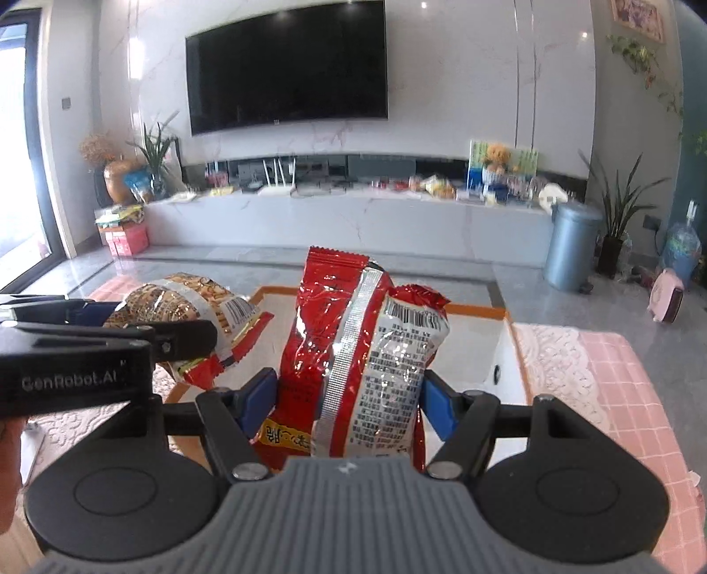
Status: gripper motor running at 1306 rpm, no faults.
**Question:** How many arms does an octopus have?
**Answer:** An octopus has eight arms.

**Question:** distance camera the surface at (595,202)
**Answer:** 58.5 in

**Question:** Taking depth into account, what's the distance between the surface at (331,217) and the surface at (340,449)?
**Answer:** 63.7 in

**Question:** Find how much deeper the surface at (328,228) is than the red packet at (353,353) in this image.
**Answer:** 62.0 in

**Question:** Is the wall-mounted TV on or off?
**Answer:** The TV looks off, as its screen is black.

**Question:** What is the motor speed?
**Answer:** 1306 rpm

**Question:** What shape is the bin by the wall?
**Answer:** Roughly a cylinder

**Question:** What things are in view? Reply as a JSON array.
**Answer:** ["television", "snack packets", "gripper", "box", "potted plants", "bin", "water bottle", "tablecloth", "glass door"]

